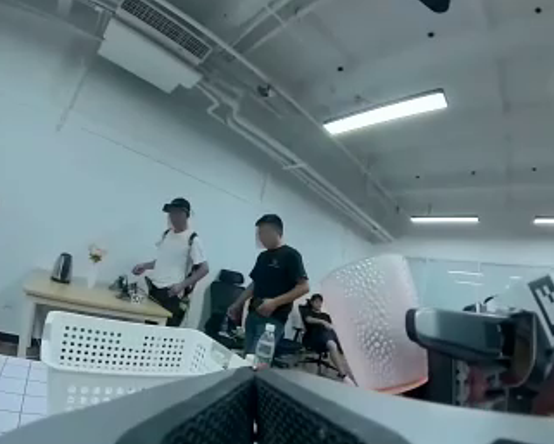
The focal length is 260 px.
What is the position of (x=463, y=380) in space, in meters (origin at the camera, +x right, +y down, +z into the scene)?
(0.163, 0.132, 0.178)

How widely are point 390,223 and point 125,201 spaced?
567.0 cm

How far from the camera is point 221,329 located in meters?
2.94

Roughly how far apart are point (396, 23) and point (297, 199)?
2772mm

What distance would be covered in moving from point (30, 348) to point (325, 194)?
4258 millimetres

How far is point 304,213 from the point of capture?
14.303 feet

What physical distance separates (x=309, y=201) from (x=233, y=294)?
2123mm

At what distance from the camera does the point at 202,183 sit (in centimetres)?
303.1

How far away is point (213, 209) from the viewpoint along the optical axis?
10.269ft

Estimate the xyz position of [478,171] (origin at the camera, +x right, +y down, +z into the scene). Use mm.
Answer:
(3484, -891, 3938)

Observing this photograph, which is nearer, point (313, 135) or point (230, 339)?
point (230, 339)

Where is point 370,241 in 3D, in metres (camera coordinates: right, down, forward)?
(2.246, 0.443, 6.136)

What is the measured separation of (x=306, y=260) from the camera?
4390 millimetres

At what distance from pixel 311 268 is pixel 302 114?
2.51 meters

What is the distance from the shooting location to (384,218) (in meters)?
5.86

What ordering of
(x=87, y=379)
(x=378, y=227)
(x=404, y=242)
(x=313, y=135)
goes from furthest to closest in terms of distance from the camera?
(x=404, y=242) → (x=378, y=227) → (x=313, y=135) → (x=87, y=379)

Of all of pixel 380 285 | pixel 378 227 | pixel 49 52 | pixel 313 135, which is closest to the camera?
pixel 380 285

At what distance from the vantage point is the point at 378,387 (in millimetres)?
174

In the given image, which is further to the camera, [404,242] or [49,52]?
[404,242]

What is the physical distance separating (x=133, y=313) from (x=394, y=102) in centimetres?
264.5

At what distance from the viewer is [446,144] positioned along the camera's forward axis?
3.56m

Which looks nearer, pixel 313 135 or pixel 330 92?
pixel 330 92

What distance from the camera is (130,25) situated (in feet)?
5.63
